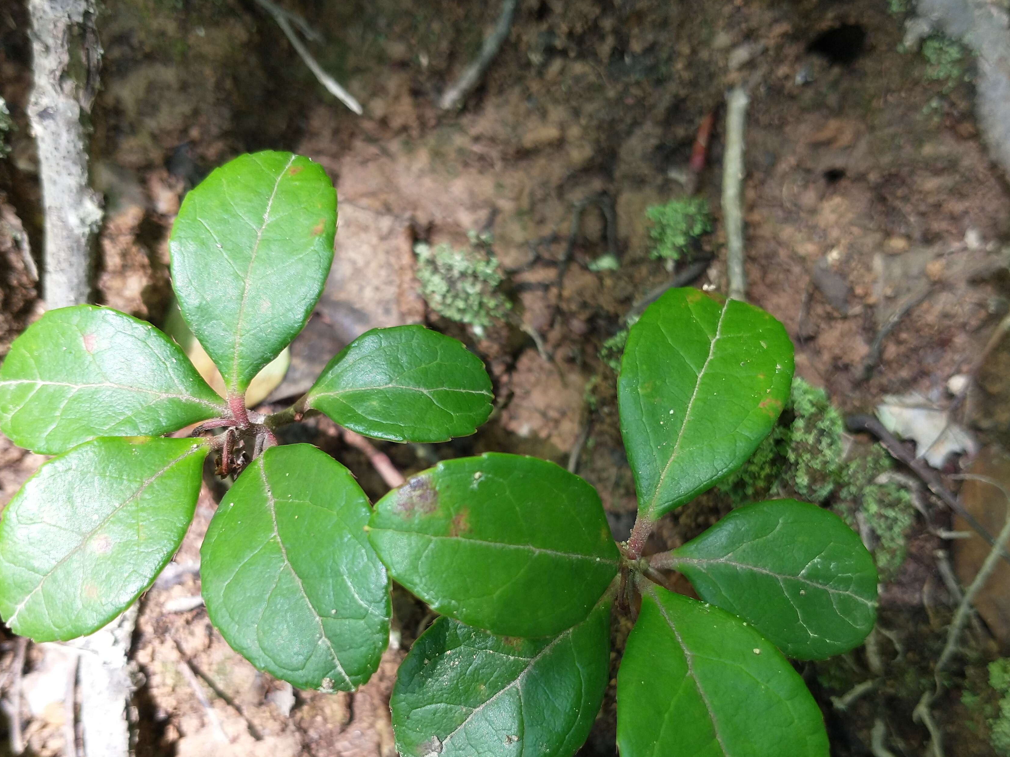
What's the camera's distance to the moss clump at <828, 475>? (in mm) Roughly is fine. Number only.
135

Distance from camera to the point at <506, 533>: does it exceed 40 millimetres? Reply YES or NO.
YES

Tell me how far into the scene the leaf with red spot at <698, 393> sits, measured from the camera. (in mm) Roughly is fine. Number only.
111

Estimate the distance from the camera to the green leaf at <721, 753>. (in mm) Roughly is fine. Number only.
100

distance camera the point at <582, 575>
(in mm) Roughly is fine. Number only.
102

